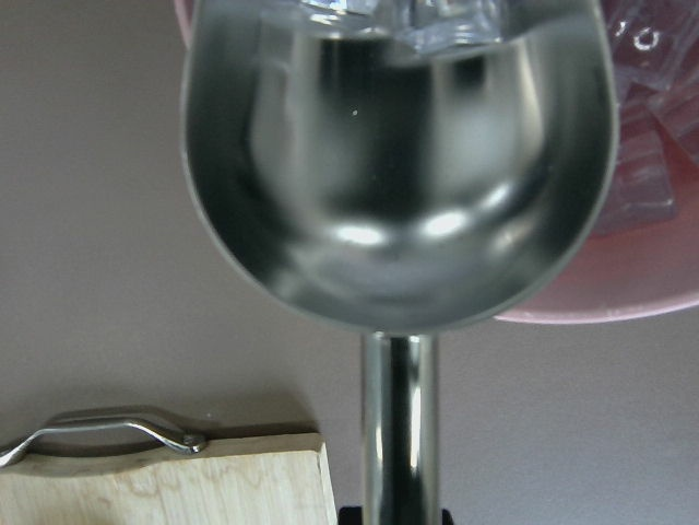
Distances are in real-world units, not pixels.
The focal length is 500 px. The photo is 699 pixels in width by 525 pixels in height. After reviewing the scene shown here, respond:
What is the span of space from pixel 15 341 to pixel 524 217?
0.259 meters

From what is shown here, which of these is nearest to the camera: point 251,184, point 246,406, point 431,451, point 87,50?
point 431,451

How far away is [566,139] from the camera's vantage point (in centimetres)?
12.0

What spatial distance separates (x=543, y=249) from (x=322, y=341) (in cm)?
14.8

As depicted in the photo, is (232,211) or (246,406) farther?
(246,406)

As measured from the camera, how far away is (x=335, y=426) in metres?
0.257

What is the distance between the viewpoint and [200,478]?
25.1 centimetres

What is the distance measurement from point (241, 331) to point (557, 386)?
15.6 cm

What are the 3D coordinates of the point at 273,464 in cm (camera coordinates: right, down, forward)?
(-3.8, 9.9, 24.6)

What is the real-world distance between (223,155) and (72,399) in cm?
20.7

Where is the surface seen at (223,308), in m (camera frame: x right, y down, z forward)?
(-0.062, 0.024, 0.247)

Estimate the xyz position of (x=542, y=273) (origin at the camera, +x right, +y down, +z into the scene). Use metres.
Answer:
(0.043, 0.003, 0.114)

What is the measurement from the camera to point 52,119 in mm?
231

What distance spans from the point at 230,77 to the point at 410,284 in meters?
0.068

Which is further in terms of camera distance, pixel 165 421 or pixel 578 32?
pixel 165 421

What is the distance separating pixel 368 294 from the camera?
119 mm

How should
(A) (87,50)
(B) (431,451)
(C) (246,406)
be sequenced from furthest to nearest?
1. (C) (246,406)
2. (A) (87,50)
3. (B) (431,451)

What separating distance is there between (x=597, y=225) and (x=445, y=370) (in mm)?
99

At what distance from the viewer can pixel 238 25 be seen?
12.8 cm

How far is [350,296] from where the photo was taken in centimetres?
11.8

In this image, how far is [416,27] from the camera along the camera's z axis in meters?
0.131

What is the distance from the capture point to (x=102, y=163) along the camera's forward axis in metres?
0.235

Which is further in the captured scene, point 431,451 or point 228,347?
point 228,347
